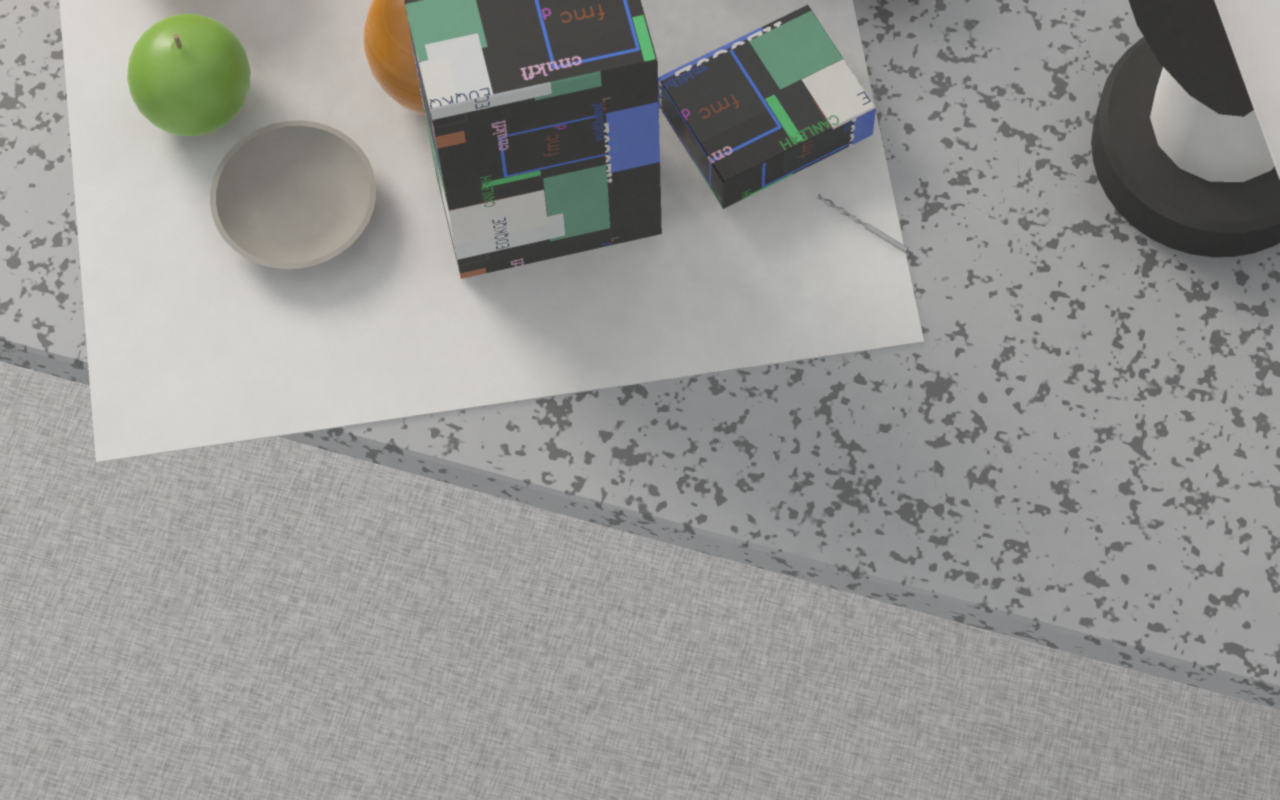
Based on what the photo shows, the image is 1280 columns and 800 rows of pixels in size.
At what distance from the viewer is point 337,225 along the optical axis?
1.38 m

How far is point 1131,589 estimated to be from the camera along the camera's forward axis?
4.273ft

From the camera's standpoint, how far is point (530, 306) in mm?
1364

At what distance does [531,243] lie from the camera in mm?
1352

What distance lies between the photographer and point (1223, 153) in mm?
1320

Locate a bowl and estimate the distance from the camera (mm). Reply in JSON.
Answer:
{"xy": [293, 194], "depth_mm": 1386}

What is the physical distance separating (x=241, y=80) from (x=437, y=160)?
13.8cm

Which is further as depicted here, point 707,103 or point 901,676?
point 901,676

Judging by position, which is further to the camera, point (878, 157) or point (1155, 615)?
point (878, 157)

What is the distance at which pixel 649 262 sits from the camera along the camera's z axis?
54.01 inches

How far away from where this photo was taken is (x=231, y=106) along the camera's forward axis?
4.510 ft

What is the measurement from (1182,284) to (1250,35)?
269 mm

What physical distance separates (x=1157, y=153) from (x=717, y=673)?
2.975 ft

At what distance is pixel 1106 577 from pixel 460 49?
38.8cm

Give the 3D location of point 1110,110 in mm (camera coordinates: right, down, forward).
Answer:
(230, -141, 1362)

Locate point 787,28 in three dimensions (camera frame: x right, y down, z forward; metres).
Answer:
(0.073, -0.185, 1.388)

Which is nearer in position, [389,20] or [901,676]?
[389,20]

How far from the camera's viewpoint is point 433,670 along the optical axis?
2.18 m
